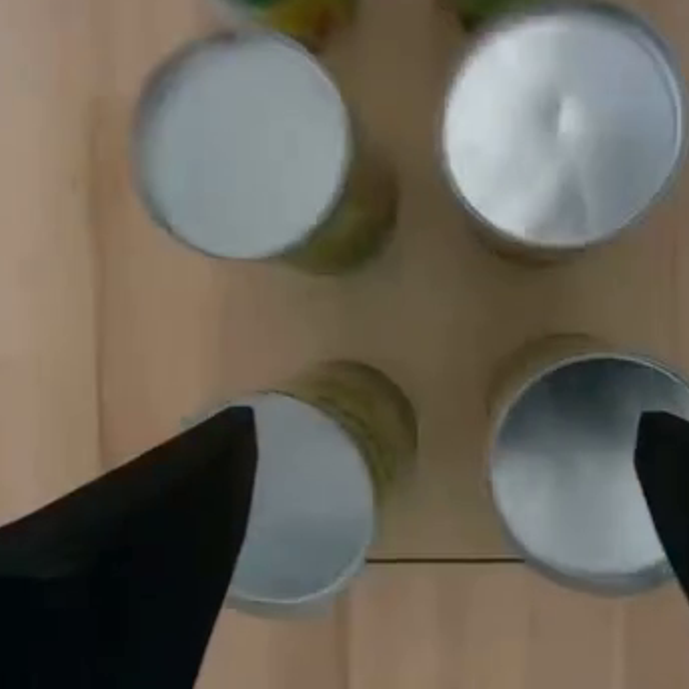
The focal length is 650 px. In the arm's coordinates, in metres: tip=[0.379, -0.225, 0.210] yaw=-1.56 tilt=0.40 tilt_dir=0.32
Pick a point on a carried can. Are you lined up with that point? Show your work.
Carried can: pixel (571, 389)
Where the gripper would land: (476, 392)
Offset right in the image ≈ 0.027 m
Offset up in the image ≈ 0.007 m
Image right, in the arm's axes = (cos(yaw), sin(yaw)) = (cos(-1.56), sin(-1.56)) = (0.011, -1.000)
Image up, in the arm's axes = (-sin(yaw), cos(yaw)) = (1.000, 0.011)
Move = offset right × image right + offset up × image up = 0.027 × (0.011, -1.000) + 0.007 × (1.000, 0.011) = (0.007, -0.027) m
Target = tip + move = (0.379, -0.225) + (0.007, -0.027) = (0.386, -0.252) m
Length of the move = √(0.007² + (-0.027)²) = 0.028 m
Lined up (within 0.02 m)? 0.028 ≥ 0.02, so no
